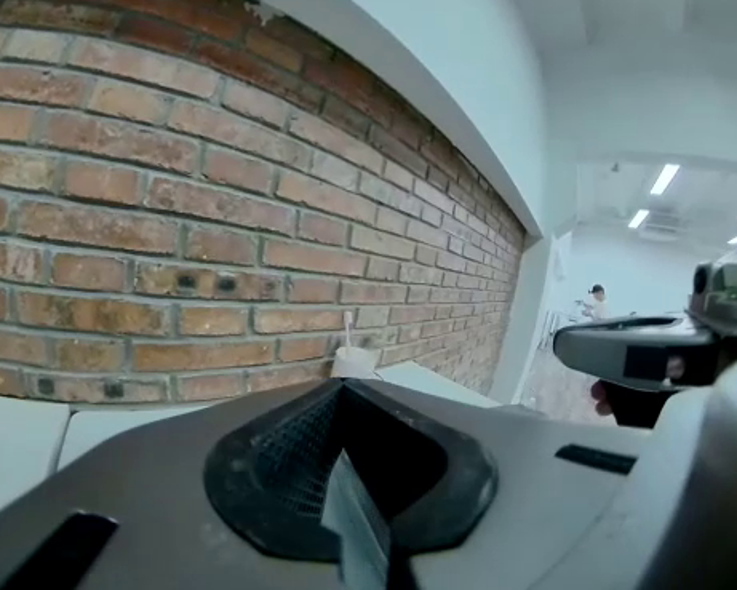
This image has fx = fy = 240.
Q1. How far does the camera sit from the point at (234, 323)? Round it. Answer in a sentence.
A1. The point at (234, 323) sits about 35 centimetres away.

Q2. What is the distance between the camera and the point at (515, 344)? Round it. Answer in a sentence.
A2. I'd say 166 centimetres.

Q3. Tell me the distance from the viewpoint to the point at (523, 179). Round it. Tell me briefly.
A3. 89 centimetres.

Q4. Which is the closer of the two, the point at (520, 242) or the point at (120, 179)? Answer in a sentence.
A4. The point at (120, 179) is the nearer one.

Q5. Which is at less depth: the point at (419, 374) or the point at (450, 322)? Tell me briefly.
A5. Closer: the point at (419, 374)

